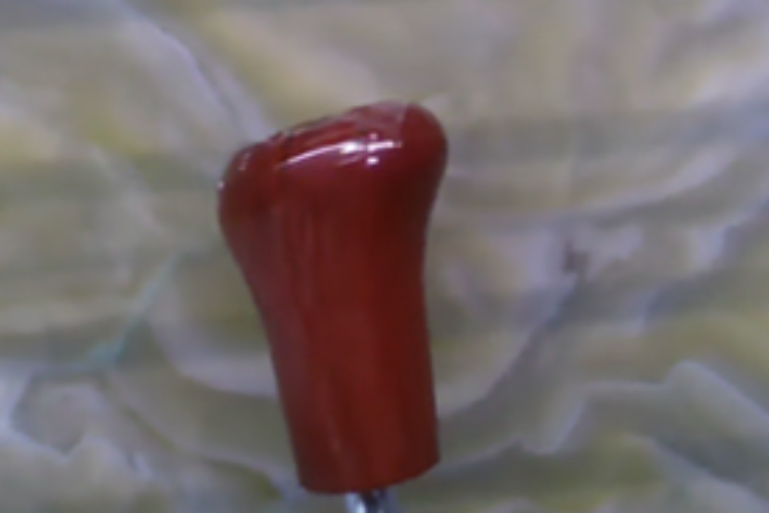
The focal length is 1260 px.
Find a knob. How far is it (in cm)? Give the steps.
Pixel: (327, 190)
Opposite edges: (324, 492), (334, 116)
Apparent span = sqrt((334 - 324)^2 + (492 - 116)^2) = 376 px
True span ≈ 6.3 cm
Distance from the camera = focal length * true span / apparent span = 1260 * 6.3 / 376 = 21.1 cm
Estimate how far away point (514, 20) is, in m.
0.290
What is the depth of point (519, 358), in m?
0.296
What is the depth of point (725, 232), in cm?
29.5
